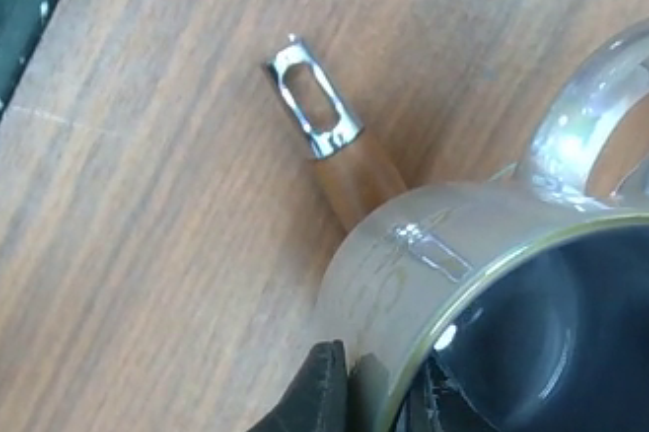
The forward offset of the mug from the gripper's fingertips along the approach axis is 1 in.
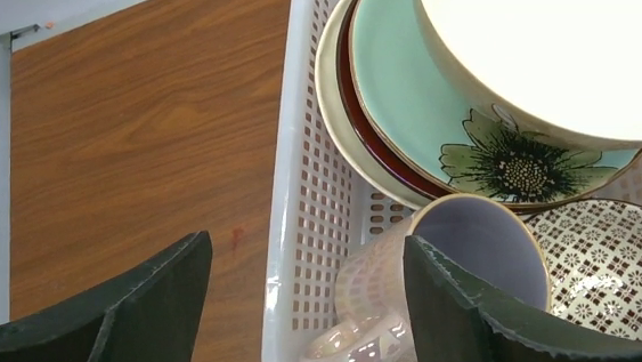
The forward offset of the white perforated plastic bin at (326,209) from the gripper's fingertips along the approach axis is 4 in.
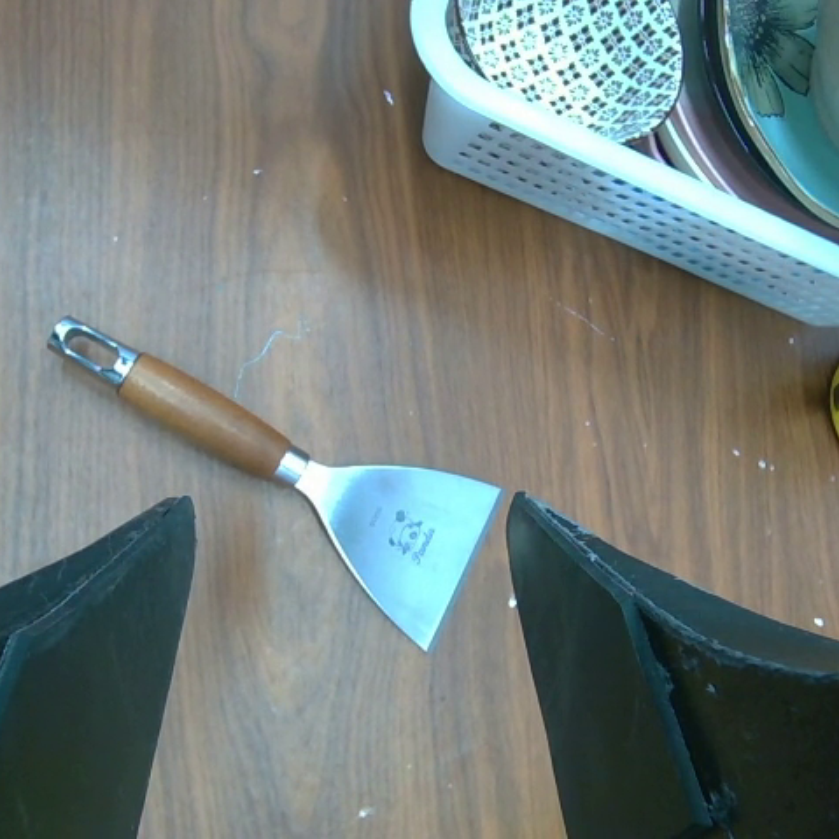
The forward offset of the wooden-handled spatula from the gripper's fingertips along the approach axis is 4 in.
